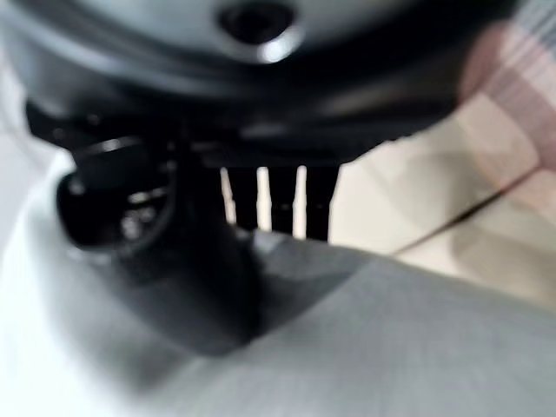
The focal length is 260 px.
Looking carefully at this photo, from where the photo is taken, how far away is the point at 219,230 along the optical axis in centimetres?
7.6

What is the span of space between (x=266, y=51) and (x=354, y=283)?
0.091 meters

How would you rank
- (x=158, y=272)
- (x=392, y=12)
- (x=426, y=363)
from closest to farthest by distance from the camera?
(x=392, y=12) < (x=158, y=272) < (x=426, y=363)

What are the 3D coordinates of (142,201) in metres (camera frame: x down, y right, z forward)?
(-0.004, -0.033, 0.064)

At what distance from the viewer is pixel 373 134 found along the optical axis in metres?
0.063

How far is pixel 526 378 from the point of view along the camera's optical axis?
7.7cm

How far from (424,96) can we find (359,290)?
0.251ft

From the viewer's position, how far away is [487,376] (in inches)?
3.17

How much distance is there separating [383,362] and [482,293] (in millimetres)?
47

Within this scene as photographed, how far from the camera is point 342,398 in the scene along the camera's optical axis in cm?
8.5

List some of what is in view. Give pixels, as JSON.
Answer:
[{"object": "grey cloth", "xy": [391, 340]}]

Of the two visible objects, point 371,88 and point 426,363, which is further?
point 426,363

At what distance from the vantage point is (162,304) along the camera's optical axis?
7.0cm

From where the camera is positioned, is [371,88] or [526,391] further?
[526,391]

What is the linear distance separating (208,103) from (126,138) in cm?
2.1

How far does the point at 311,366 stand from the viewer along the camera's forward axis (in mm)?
92

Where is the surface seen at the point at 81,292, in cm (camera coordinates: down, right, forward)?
(3.0, -7.8, 10.4)

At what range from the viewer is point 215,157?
7.4 cm
